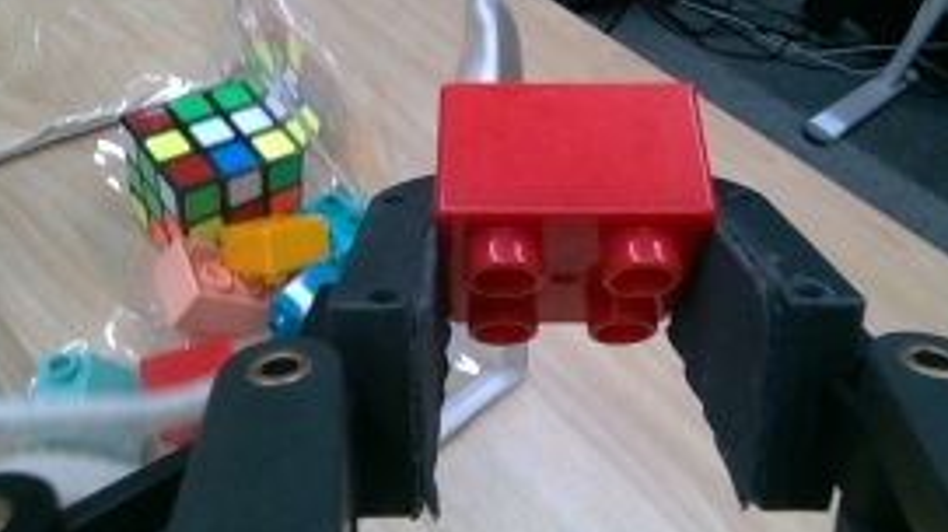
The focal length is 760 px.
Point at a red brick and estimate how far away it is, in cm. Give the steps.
Pixel: (571, 187)
Edge pixels: (439, 215), (715, 215)
Apparent size = 715 − 439 = 276 px
Real size ≈ 3.0 cm
Depth = focal length × real size ÷ apparent size = 760 × 3.0 ÷ 276 = 8.3 cm
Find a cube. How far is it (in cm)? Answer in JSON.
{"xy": [211, 148], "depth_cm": 31.2}
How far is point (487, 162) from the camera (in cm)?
8.3
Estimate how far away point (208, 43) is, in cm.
45.7
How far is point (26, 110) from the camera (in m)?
0.39
